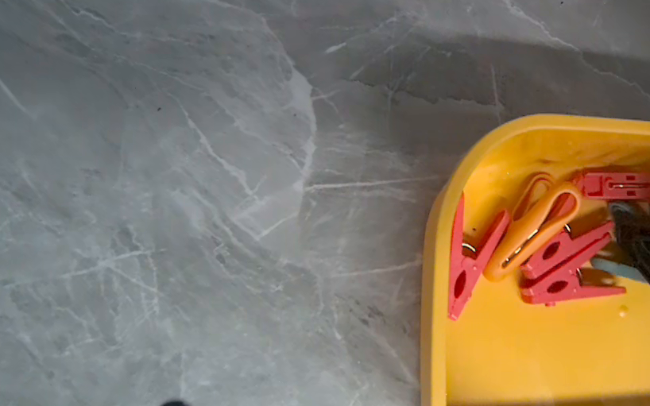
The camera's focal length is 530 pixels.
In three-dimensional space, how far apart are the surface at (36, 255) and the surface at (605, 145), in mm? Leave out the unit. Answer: 235
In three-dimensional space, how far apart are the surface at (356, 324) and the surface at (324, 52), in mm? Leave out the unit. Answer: 120
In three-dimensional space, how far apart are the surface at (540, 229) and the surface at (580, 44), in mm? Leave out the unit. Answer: 108
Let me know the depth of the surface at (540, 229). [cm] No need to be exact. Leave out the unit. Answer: 24
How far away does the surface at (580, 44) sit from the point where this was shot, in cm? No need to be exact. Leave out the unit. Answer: 27
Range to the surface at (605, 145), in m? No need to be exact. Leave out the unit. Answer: 0.21
